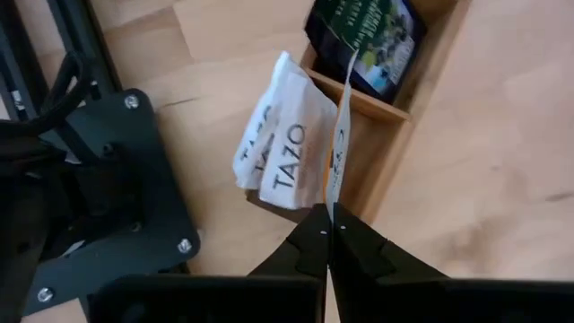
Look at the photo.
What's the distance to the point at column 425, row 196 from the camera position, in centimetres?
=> Its depth is about 22.1 cm.
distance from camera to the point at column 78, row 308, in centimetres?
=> It's about 22.7 cm away.
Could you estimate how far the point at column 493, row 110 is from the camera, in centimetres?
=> 21.8 cm.
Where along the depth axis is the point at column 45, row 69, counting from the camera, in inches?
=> Roughly 8.9 in.
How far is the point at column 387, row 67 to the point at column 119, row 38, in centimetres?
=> I'd say 20.3 cm.
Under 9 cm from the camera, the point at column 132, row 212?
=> No
